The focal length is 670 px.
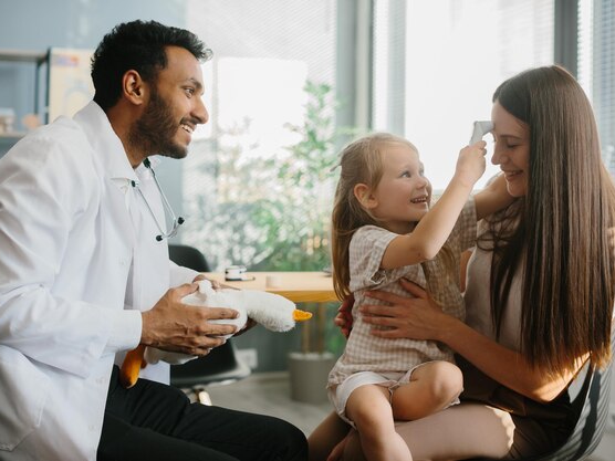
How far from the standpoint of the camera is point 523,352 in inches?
50.6

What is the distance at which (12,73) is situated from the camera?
13.0 ft

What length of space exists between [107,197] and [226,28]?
3.23 metres

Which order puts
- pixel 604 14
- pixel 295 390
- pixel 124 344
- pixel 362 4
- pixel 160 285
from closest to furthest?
pixel 124 344 → pixel 160 285 → pixel 604 14 → pixel 295 390 → pixel 362 4

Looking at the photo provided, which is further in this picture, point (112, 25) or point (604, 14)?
point (112, 25)

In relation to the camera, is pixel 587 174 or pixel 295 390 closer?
pixel 587 174

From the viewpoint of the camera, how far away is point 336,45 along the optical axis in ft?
15.3

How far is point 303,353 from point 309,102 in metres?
1.57

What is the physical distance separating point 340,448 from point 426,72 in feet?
10.3

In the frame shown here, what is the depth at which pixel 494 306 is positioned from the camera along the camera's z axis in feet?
4.60

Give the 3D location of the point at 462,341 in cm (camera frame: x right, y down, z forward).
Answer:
(31, 22, 133)

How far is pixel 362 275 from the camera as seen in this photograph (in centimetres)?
144

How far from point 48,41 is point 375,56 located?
213cm

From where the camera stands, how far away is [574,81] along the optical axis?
51.9 inches

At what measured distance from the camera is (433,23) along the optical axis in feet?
13.1

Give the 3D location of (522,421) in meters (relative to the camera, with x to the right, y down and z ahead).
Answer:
(0.43, 0.38, 1.34)

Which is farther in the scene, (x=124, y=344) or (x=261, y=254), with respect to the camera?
(x=261, y=254)

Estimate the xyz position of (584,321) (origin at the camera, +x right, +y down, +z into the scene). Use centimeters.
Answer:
(52, 17, 127)

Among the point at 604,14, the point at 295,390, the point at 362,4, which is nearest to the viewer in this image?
the point at 604,14

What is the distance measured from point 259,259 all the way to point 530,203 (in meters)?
3.07

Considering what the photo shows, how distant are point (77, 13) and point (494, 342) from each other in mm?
3579

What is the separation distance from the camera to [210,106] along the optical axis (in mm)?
4226

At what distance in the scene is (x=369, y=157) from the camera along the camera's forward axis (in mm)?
1566
